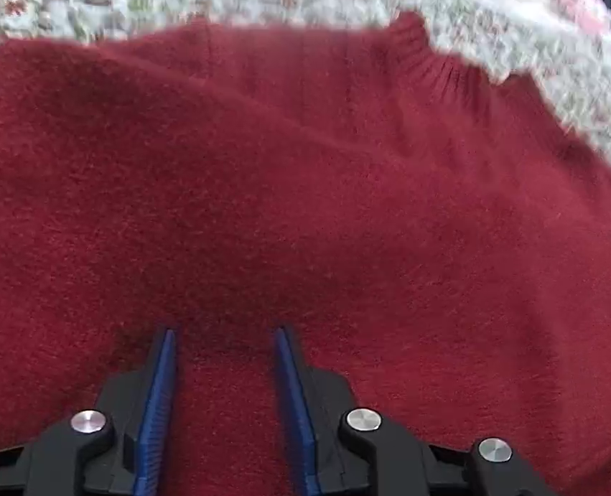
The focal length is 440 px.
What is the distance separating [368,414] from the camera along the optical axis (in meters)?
0.08

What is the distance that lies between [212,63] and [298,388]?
133mm

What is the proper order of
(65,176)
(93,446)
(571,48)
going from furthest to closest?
(571,48) → (65,176) → (93,446)

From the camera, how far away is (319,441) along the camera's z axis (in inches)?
3.12

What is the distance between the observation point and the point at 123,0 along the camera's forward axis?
0.615ft

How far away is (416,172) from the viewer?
0.574 ft

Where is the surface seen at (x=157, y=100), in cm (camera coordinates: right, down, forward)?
(-5.0, -5.1, 13.9)

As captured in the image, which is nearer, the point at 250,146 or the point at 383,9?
the point at 250,146

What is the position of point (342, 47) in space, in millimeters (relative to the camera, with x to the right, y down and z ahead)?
(21, -99, 205)

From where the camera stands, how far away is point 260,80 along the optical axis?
0.17 m

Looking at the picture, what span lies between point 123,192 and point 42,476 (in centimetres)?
8.9

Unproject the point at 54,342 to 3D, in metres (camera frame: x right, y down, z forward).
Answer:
(-0.065, 0.026, 0.101)

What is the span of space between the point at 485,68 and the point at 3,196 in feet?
0.98

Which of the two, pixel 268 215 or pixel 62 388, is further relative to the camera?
pixel 268 215

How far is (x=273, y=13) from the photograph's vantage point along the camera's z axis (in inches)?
8.42

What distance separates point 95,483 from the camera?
6.2 cm

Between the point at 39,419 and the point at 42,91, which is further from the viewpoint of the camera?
the point at 42,91

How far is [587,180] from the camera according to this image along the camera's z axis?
266mm

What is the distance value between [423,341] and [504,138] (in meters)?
0.16

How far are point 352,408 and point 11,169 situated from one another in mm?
117

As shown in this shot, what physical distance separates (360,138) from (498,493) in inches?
5.90

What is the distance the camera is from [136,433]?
7.4cm

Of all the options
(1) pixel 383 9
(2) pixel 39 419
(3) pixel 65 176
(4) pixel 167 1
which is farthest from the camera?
(1) pixel 383 9
